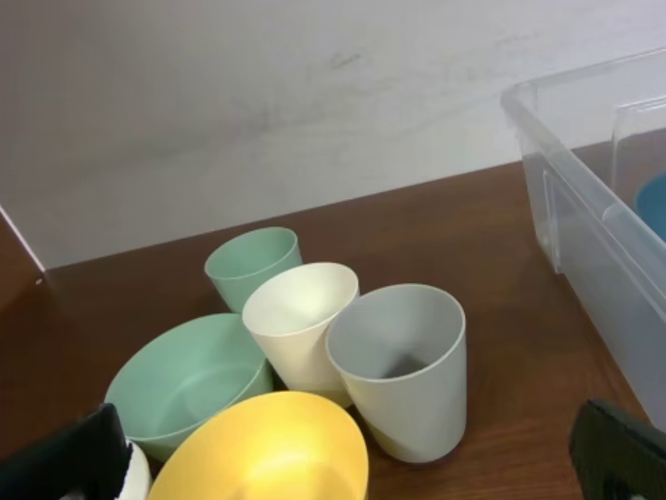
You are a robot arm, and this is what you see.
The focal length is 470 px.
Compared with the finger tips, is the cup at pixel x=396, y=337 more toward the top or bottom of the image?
Top.
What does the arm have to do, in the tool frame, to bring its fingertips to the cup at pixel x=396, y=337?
2.7 centimeters right, 10.0 centimeters down, 17.2 centimeters forward.
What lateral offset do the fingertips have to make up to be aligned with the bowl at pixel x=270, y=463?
5.1 centimeters left.
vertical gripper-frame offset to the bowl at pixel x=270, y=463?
16.9 centimeters down.
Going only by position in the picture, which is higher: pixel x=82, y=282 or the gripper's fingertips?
Pixel x=82, y=282.
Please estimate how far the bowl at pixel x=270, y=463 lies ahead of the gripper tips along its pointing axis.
Approximately 13.5 centimeters.
